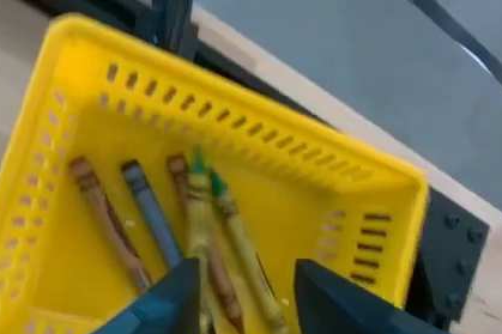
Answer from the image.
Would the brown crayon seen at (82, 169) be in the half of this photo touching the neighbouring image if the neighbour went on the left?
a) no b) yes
b) yes
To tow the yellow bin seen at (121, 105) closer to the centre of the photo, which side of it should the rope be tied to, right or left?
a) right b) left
a) right
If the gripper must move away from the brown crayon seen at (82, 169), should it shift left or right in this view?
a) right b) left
a) right
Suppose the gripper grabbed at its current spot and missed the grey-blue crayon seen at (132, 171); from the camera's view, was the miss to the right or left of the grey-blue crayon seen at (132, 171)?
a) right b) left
a) right
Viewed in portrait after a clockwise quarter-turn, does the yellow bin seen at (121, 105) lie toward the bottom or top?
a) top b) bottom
a) top
